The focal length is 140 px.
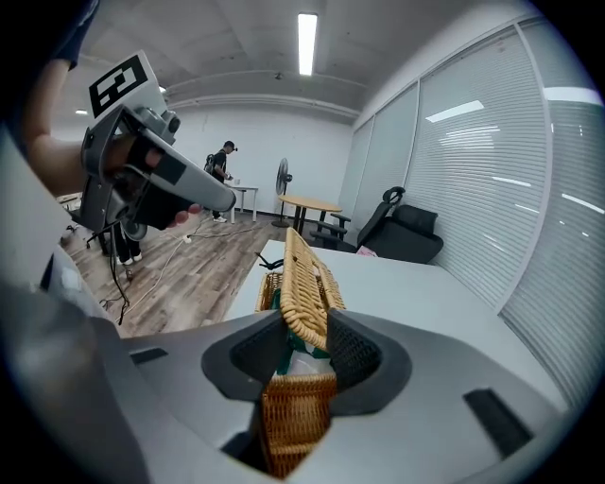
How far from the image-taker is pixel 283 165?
2.574 meters

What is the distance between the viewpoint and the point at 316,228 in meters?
3.202

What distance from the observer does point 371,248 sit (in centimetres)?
102.4

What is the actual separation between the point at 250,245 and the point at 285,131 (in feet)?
8.548

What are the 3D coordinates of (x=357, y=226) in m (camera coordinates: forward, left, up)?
(2.038, -0.763, 0.195)

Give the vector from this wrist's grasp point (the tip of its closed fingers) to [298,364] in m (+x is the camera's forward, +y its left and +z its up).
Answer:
(0.039, 0.003, -0.103)

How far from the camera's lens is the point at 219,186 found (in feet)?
0.377

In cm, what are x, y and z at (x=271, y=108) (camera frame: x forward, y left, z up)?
(252.2, 78.0, 298.7)

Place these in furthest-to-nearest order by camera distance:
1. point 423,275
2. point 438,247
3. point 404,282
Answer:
point 438,247
point 423,275
point 404,282

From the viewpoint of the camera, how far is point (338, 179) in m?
3.026

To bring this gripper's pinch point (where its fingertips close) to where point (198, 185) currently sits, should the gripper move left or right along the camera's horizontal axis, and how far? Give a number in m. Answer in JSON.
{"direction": "left", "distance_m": 0.086}

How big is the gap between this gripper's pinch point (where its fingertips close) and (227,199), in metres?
0.117

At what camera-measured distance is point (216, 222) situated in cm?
243.3

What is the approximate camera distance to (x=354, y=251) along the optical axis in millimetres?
1358

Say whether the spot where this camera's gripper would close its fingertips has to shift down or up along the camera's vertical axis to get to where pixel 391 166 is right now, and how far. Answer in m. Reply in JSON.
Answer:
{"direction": "up", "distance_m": 0.840}

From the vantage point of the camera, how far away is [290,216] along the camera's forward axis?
3460mm

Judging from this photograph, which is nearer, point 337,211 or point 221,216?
point 337,211

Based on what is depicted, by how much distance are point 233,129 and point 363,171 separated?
3.065 metres

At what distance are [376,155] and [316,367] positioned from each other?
7.180 ft

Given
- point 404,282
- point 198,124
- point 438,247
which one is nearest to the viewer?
point 404,282

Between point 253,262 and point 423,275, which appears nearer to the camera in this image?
point 423,275

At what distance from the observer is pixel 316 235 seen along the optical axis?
0.966m

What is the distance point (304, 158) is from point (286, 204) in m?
1.130

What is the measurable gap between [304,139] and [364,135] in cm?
132.3

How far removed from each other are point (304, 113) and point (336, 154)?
46.60 inches

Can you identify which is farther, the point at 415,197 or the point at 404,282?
the point at 415,197

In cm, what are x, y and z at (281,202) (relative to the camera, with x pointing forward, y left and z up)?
(321.9, 57.5, 85.3)
